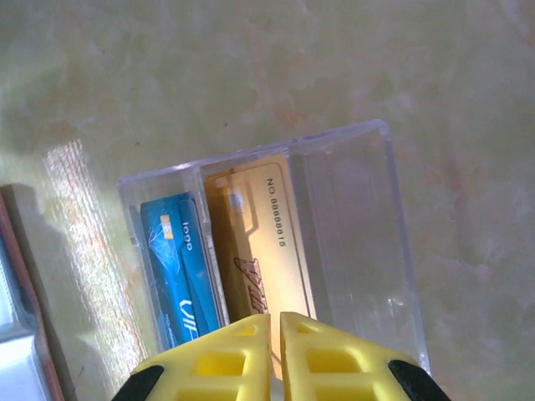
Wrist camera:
Suppose the blue credit card seen at (170,220) stays put and the yellow-orange credit card seen at (252,200) is blown toward it. Would the yellow-orange credit card seen at (252,200) drift to the right in the photo?
No
In the camera image, which way should you move to go from the yellow-orange credit card seen at (252,200) toward the blue credit card seen at (170,220), right or left?
Left
